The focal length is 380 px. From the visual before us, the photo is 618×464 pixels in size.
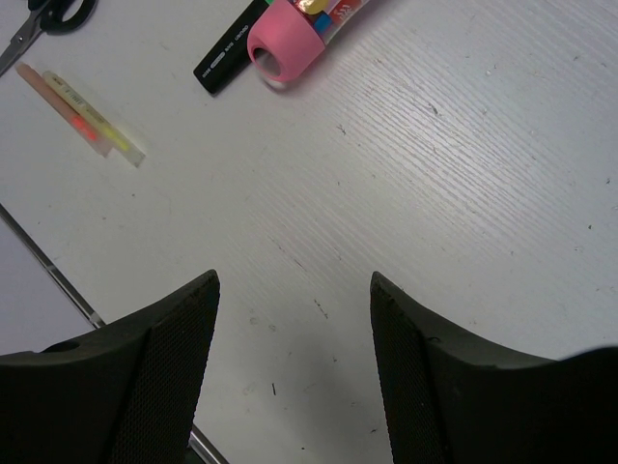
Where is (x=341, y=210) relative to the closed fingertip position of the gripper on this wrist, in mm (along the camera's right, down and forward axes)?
(28, -36, 113)

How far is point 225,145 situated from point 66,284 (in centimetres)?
19.2

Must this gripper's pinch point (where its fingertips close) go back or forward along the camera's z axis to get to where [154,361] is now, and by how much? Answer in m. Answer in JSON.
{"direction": "back", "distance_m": 0.062}

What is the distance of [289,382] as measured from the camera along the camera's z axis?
0.276 m

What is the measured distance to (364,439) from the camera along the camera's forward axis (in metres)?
0.263

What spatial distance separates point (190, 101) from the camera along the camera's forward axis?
0.953ft

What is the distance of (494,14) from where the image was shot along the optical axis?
0.233m

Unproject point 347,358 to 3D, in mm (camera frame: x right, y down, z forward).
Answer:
(26, 84, 264)

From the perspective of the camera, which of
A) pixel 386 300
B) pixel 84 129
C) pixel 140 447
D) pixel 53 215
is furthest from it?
pixel 53 215

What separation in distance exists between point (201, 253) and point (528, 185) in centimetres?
23.1

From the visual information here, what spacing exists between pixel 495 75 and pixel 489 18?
0.036 meters

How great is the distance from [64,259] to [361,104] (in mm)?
282

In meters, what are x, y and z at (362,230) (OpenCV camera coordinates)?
(0.036, -0.005, 0.259)

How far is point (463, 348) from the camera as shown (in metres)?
0.077

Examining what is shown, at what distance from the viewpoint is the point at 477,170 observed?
0.239 metres

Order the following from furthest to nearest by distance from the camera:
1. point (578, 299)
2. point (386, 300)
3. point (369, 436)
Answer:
point (369, 436)
point (578, 299)
point (386, 300)

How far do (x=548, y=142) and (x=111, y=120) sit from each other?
323mm

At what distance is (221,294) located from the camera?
0.946 ft

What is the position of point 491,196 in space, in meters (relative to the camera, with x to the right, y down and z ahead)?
(0.114, -0.026, 0.237)

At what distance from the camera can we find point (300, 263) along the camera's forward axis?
0.271 metres

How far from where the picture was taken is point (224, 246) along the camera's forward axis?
28.6cm

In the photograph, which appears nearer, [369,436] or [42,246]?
[369,436]

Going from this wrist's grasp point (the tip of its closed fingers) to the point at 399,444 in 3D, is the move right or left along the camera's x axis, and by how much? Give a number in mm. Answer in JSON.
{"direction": "right", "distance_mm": 30}

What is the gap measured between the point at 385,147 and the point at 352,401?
177mm

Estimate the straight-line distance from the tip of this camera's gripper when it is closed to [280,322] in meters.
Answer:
0.136

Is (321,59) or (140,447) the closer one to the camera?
(140,447)

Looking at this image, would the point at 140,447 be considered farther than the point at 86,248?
No
